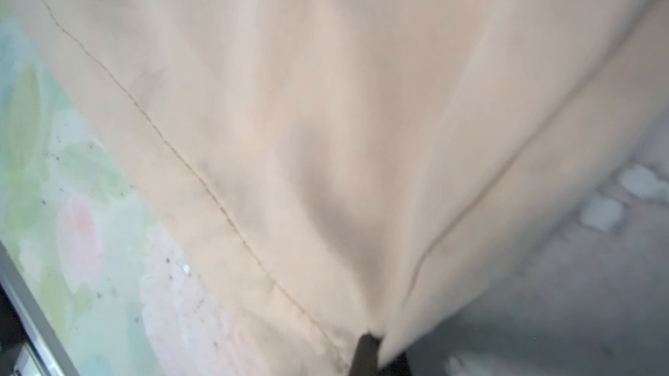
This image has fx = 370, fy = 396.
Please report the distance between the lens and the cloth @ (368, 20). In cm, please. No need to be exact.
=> Its depth is about 8 centimetres.
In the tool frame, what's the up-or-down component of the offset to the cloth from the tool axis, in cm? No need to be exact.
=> Should be 7 centimetres up.
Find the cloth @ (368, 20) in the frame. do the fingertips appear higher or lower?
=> In the frame, the fingertips appear lower than the cloth @ (368, 20).
